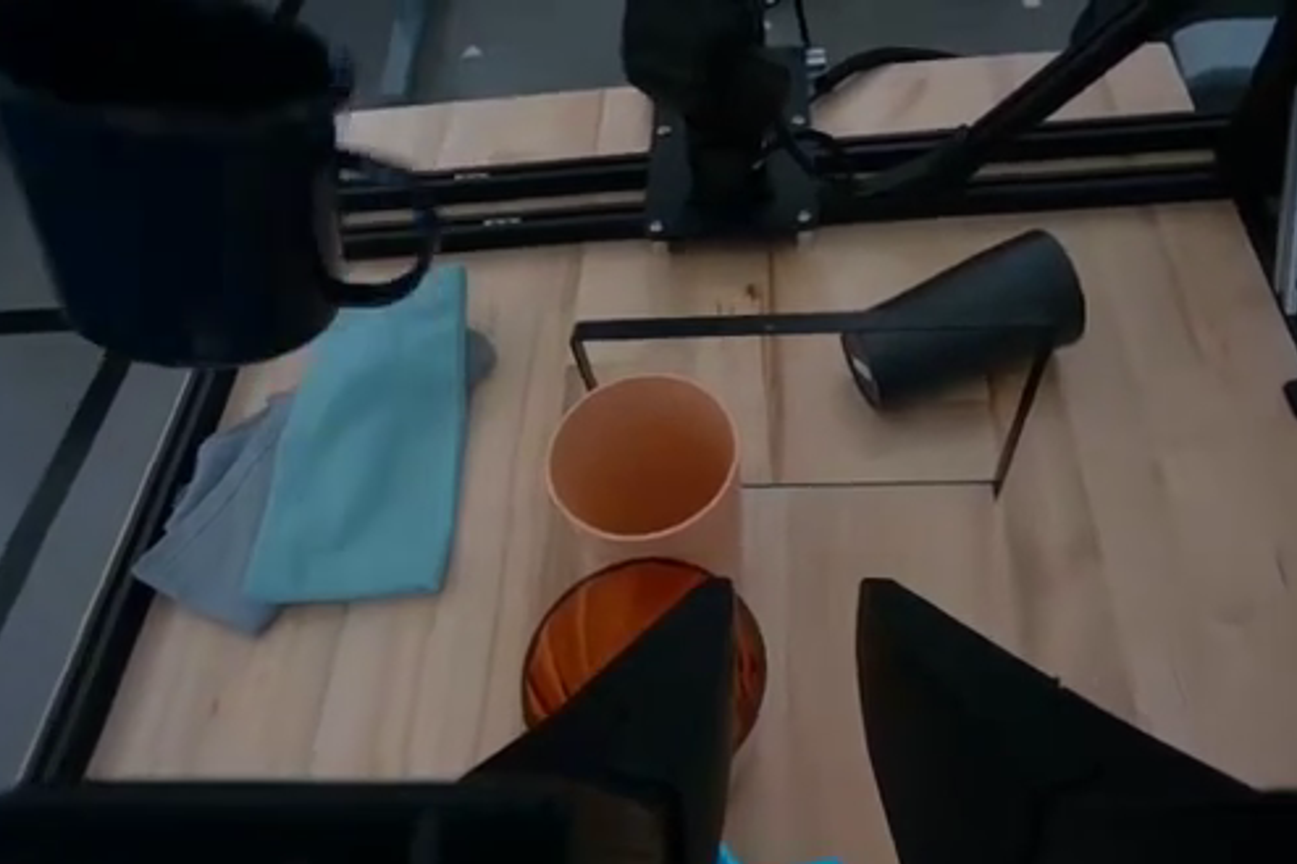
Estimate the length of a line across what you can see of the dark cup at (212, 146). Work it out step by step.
Actual size ≈ 8.8 cm
Endpoints: (31, 217), (344, 96)
Size in the image = √((344 − 31)² + (217 − 96)²) = 336 px
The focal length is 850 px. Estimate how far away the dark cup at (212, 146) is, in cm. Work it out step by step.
Depth = focal length × actual size ÷ size in the image = 850 × 8.8 ÷ 336 = 22.3 cm
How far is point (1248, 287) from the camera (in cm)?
56.8
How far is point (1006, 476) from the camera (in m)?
0.51
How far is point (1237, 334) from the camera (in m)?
0.55
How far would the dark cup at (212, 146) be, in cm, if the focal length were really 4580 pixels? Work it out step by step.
Depth = focal length × actual size ÷ size in the image = 4580 × 8.8 ÷ 336 = 120.0 cm
